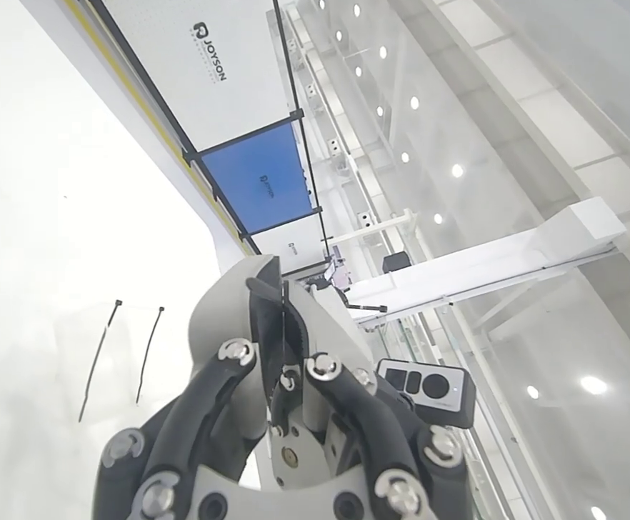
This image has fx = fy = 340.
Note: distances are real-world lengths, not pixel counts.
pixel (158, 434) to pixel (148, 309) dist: 0.36 meters
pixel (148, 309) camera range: 0.38 meters
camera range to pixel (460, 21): 3.82 meters
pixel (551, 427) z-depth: 3.82 meters
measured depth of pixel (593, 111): 3.10 meters
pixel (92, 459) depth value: 0.23 meters
